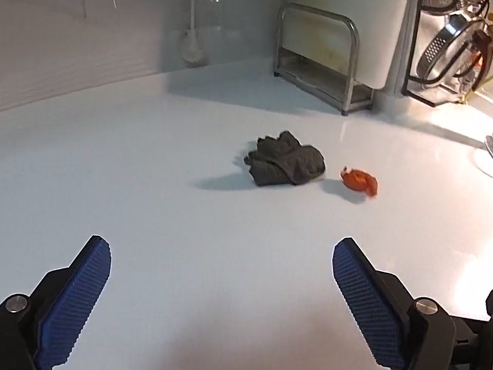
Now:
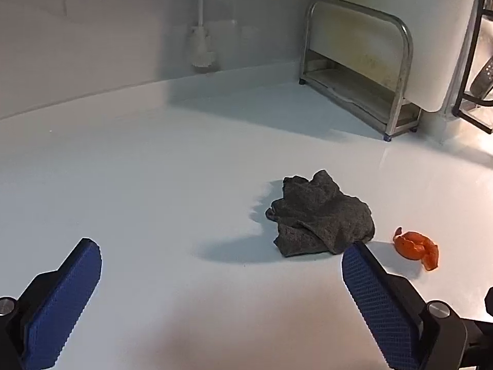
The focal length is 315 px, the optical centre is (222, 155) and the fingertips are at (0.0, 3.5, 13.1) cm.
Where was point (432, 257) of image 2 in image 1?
[372, 188]
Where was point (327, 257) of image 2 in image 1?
[290, 187]
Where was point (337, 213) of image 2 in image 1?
[294, 153]
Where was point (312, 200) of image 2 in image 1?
[278, 150]
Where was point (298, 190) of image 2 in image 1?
[268, 144]
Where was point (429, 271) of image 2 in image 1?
[371, 199]
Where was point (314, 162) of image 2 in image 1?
[280, 127]
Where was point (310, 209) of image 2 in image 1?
[276, 154]
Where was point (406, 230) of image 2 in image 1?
[351, 168]
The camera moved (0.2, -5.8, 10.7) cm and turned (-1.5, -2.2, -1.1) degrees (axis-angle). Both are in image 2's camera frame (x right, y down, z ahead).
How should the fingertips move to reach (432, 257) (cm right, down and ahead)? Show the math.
In image 1: (372, 188)
Lens distortion: too large to triangulate
Depth by eye ≈ 22.1 cm
Right of the camera ≈ 18.4 cm
Down from the camera ≈ 9.0 cm
Offset = (right, down, depth) - fingertips = (18.4, 9.0, 22.1) - (0.0, 3.5, 13.1) = (18.4, 5.5, 9.0) cm
Would closing now pinch that exact spot? no
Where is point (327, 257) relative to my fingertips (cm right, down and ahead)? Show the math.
In image 1: (290, 187)
Lens distortion: too large to triangulate
Depth by eye ≈ 25.0 cm
Right of the camera ≈ 9.0 cm
Down from the camera ≈ 8.7 cm
Offset = (right, down, depth) - fingertips = (9.0, 8.7, 25.0) - (0.0, 3.5, 13.1) = (9.0, 5.2, 11.9) cm
Would closing now pinch that exact spot? no
